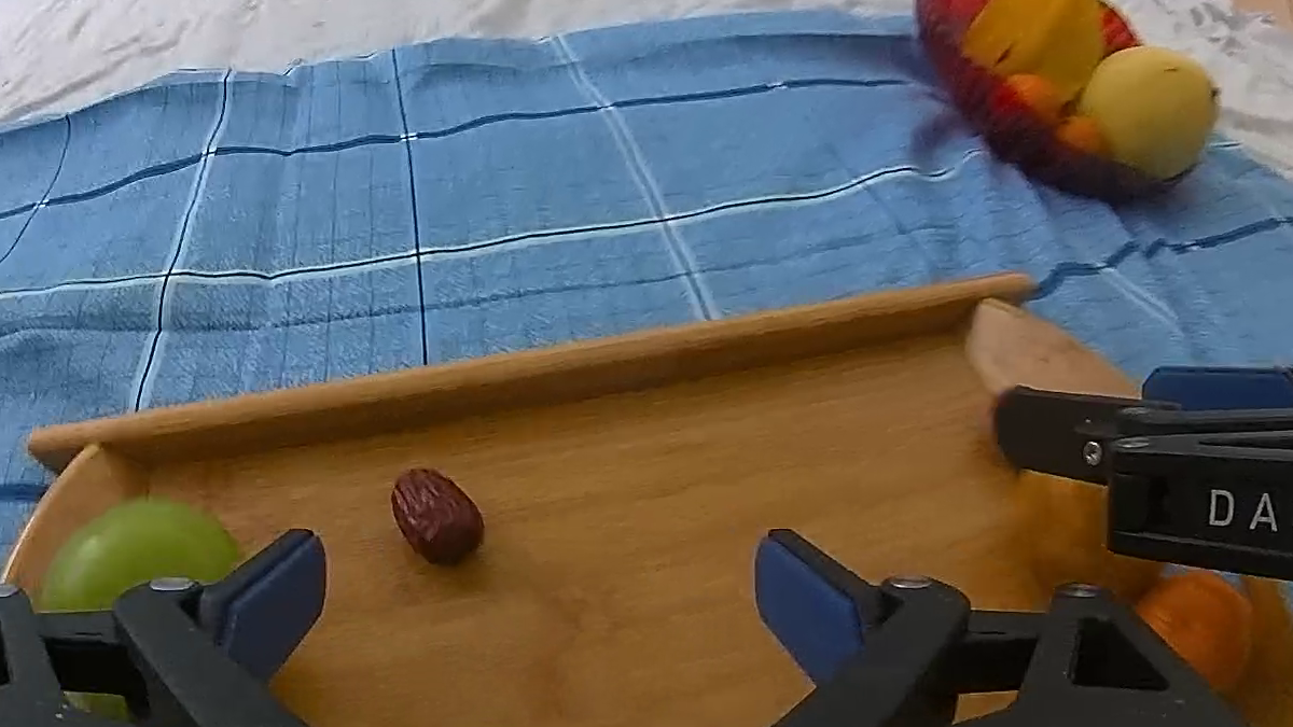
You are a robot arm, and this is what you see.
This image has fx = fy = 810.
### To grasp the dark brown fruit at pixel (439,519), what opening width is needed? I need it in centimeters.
2.0 cm

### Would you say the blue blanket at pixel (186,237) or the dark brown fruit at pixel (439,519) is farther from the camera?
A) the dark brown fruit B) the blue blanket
B) the blue blanket

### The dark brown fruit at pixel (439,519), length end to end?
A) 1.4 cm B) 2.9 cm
B) 2.9 cm

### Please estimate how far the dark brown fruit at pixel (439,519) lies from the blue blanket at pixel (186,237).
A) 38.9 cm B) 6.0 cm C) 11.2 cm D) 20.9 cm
D) 20.9 cm

